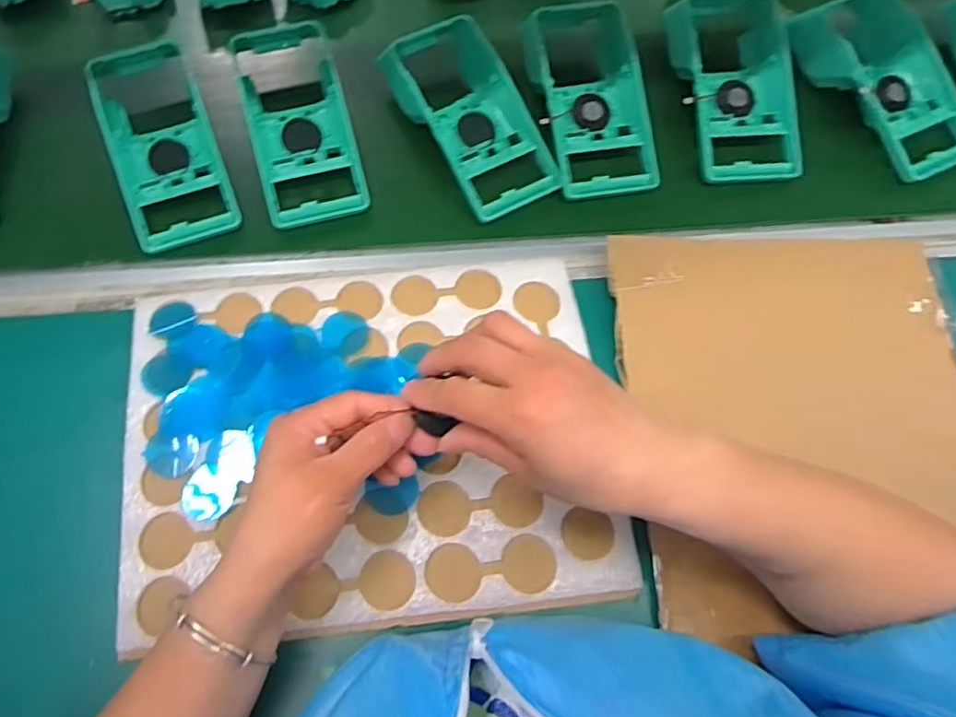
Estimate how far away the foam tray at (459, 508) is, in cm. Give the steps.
Endpoints: (117, 593), (633, 528)
Physical span ≈ 35.1 cm
Span in pixels = √((633 - 117)² + (593 - 528)²) = 520 px
Focal length ≈ 600 px
Distance from the camera = focal length · physical span / span in pixels = 600 · 35.1 / 520 = 40.5 cm
